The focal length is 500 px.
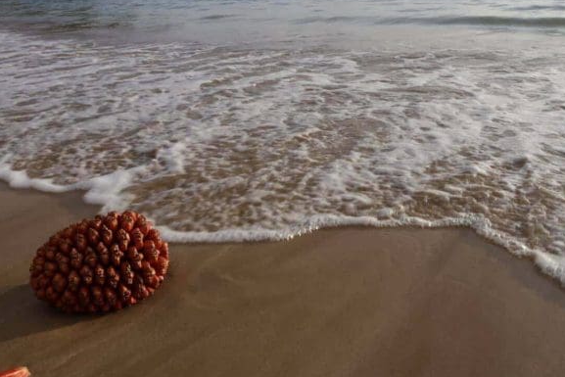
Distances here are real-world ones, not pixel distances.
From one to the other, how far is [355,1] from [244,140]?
820 inches

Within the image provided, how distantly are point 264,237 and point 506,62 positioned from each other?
5.86 metres

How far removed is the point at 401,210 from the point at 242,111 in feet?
7.64

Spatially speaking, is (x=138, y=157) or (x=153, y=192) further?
(x=138, y=157)

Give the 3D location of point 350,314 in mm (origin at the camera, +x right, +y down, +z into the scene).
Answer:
(259, 482, 1965)

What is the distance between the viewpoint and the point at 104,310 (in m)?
2.00

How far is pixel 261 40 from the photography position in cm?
1002

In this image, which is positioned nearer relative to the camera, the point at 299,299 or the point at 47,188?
the point at 299,299

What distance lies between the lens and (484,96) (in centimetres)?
498

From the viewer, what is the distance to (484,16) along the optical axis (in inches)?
529

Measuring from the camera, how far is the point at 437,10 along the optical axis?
52.6 ft

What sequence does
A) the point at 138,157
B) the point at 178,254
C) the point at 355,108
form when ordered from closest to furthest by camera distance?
the point at 178,254, the point at 138,157, the point at 355,108

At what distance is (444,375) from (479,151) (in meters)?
2.20

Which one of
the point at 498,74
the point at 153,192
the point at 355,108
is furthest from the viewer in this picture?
the point at 498,74

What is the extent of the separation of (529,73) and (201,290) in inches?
216

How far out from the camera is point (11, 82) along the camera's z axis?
6.20 m

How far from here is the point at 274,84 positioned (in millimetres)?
5768

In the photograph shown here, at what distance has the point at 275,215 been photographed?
2.72m

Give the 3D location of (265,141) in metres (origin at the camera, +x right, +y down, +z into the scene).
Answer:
(-0.13, -0.36, 3.82)

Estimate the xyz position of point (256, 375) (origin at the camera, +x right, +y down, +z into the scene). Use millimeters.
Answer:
(-87, 609, 1684)

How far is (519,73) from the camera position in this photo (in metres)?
6.09

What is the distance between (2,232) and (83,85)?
3746mm
